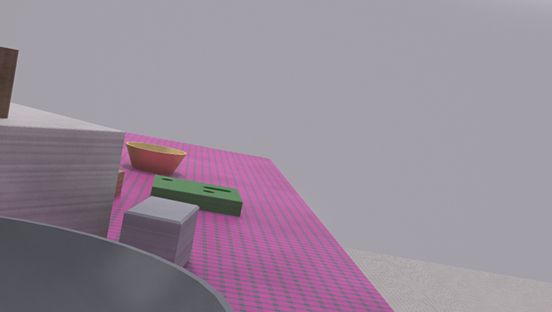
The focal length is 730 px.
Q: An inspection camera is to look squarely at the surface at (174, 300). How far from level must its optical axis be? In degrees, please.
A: 34
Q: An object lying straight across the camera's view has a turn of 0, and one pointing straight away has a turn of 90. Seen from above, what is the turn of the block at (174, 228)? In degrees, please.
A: 87
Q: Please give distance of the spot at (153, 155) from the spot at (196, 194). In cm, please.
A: 15.4
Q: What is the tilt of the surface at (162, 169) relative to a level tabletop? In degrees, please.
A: 65
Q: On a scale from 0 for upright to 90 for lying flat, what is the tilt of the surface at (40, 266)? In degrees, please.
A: 36
